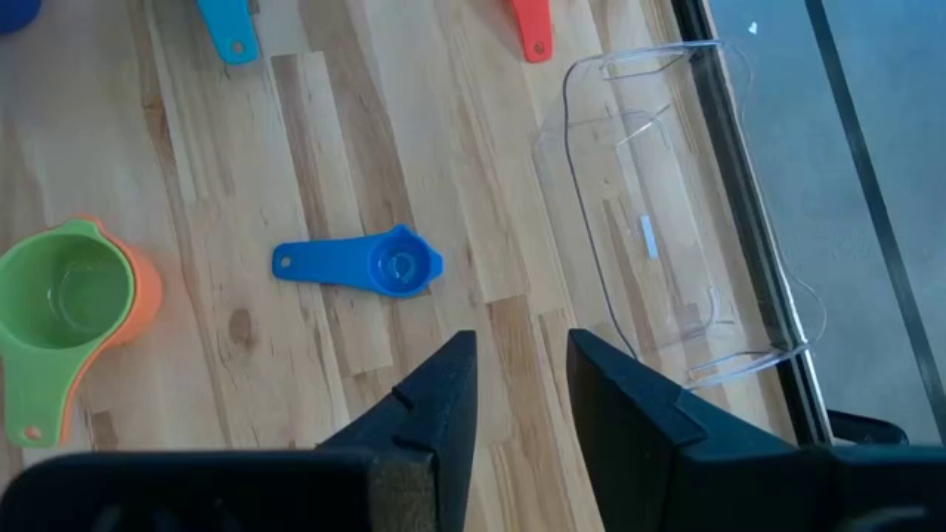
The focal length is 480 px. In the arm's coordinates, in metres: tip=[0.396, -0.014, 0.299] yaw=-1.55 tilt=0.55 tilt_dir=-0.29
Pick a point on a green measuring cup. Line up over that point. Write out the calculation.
Green measuring cup: pixel (67, 278)
Where the gripper would land: (429, 346)
Gap right in the image ≈ -0.265 m
Gap up in the image ≈ 0.047 m
Image right, in the arm's axes = (cos(yaw), sin(yaw)) = (cos(-1.55), sin(-1.55)) = (0.021, -1.000)
Image up, in the arm's axes = (-sin(yaw), cos(yaw)) = (1.000, 0.021)
Move = gap right · image right + gap up · image up = -0.265 · (0.021, -1.000) + 0.047 · (1.000, 0.021) = (0.041, 0.266) m
New position = tip + move = (0.396, -0.014) + (0.041, 0.266) = (0.437, 0.252) m
Distance to move = √(0.041² + 0.266²) = 0.269 m
Lined up before moving (within 0.02 m)? 0.269 ≥ 0.02, so no
